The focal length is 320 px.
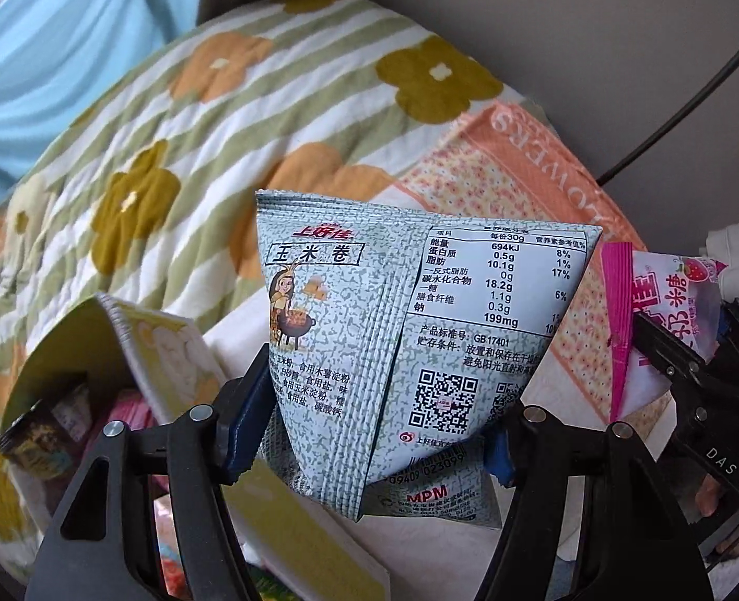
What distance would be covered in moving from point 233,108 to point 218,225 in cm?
33.3

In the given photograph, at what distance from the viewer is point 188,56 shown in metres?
0.648

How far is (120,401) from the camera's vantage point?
0.734 ft

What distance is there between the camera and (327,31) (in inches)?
27.28

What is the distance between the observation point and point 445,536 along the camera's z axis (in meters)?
0.264

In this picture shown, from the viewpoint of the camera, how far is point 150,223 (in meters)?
0.557

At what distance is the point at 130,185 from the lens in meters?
0.577

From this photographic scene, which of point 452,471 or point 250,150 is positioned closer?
point 452,471

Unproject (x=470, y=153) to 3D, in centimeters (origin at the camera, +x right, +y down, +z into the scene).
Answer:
(13.2, -18.8, 37.1)

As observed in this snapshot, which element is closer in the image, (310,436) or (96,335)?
(310,436)

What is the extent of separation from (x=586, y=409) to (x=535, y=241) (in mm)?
327

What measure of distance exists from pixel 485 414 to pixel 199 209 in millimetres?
648

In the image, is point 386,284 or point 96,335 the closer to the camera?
point 386,284

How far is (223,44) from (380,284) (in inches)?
41.25

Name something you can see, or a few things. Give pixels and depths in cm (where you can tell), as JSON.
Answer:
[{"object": "yellow bear-print storage bin", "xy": [161, 347]}, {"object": "flowered quilt", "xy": [171, 122], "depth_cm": 62.1}, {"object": "grey corn-roll packet", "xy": [406, 326], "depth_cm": 8.6}]

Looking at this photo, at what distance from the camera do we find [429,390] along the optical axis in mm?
83

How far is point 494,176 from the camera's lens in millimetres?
361

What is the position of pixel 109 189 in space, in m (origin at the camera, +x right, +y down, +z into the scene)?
(-0.658, -0.259, 0.578)
